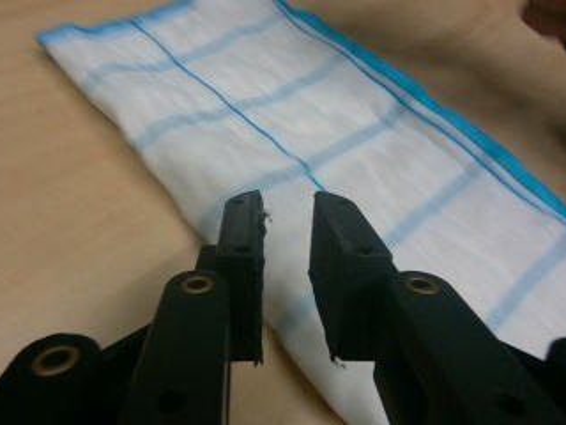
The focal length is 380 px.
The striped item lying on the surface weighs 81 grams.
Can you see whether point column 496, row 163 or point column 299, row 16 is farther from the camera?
point column 299, row 16
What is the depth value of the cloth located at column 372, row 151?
~7.8 in
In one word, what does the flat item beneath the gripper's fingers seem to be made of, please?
Fabric
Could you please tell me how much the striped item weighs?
The striped item weighs 81 grams.
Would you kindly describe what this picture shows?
A black two-fingered gripper is positioned over a white cloth with blue stripes lying on a light brown surface.
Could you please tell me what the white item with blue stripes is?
A folded cloth
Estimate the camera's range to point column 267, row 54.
~8.8 in
